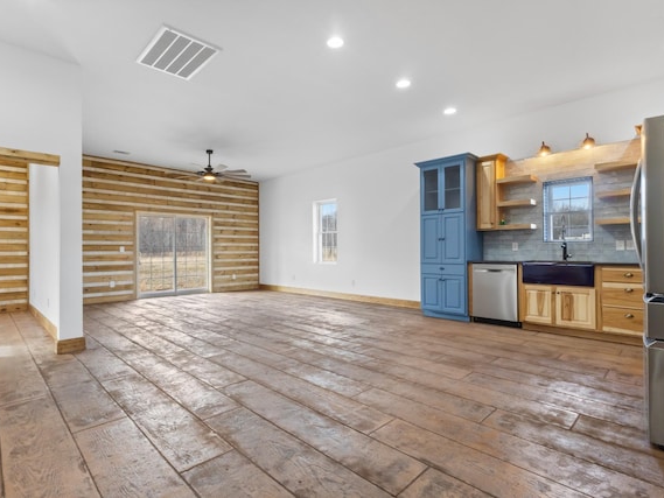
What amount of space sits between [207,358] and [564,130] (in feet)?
17.5

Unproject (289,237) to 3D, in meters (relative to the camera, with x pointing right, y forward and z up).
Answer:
(-1.08, 9.18, 0.30)

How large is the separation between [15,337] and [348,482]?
15.6ft

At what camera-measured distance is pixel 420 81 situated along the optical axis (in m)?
4.18

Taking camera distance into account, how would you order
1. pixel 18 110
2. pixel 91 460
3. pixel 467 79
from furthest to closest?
pixel 467 79, pixel 18 110, pixel 91 460

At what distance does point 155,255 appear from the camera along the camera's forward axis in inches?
319

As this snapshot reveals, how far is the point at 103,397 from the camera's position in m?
2.56

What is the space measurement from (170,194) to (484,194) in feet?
21.9

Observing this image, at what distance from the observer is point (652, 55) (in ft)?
12.2

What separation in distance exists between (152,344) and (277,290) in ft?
17.9

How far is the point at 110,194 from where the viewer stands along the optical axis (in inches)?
289

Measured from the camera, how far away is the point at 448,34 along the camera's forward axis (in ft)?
10.8

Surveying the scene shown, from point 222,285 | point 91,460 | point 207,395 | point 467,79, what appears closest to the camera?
point 91,460

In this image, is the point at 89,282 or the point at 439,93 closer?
the point at 439,93

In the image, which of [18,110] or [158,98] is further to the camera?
[158,98]

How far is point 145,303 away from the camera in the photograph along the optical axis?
707 cm

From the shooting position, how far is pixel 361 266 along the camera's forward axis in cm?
748

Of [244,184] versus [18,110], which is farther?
[244,184]

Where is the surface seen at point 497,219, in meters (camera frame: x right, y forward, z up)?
(2.44, 5.35, 0.43)

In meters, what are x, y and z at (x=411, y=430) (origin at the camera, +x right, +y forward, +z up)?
(0.46, 2.10, -1.06)

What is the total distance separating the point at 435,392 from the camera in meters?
2.66

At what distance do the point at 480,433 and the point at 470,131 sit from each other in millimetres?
4992

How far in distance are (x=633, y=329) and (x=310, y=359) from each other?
3.53 metres
